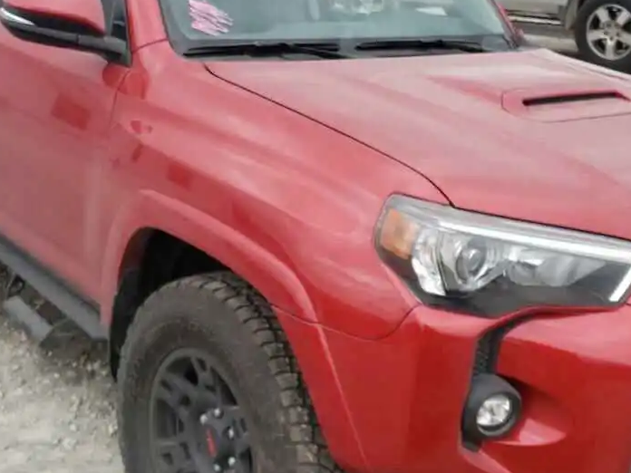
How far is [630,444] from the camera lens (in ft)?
6.70

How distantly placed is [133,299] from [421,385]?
1.15m

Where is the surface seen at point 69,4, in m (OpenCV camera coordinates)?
(-0.70, -0.66, 2.76)

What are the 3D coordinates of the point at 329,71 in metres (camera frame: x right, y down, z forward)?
(0.04, -0.46, 2.73)

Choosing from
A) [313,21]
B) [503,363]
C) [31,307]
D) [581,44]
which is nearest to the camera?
[503,363]

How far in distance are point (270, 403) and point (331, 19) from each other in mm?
1403

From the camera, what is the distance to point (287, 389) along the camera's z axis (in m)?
2.26

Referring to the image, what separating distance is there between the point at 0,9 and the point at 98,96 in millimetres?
925

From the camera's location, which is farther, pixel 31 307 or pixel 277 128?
pixel 31 307

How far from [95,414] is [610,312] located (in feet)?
7.16

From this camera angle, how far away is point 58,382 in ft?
12.6

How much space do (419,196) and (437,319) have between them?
0.88 ft

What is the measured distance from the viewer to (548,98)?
8.75 ft

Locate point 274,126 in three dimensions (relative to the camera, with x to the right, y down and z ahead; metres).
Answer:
(-0.10, -0.27, 2.38)

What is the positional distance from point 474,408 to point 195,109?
1.09 m

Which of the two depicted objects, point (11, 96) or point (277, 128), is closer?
point (277, 128)

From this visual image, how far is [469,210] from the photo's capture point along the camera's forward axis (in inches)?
81.0

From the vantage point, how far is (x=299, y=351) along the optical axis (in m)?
2.19

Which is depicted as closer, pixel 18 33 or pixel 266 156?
pixel 266 156

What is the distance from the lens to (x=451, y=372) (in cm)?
201

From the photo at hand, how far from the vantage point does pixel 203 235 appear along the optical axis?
95.2 inches

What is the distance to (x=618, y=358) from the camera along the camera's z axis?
6.48 feet

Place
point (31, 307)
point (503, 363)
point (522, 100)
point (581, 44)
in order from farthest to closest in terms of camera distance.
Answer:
point (581, 44), point (31, 307), point (522, 100), point (503, 363)
